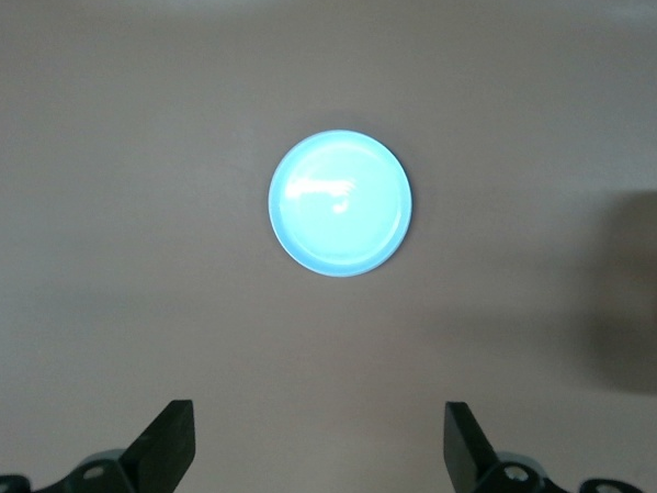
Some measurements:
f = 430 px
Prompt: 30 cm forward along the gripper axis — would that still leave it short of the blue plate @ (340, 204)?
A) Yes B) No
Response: A

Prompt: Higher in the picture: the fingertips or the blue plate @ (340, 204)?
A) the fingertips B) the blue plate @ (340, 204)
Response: B

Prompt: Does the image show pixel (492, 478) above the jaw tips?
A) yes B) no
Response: B

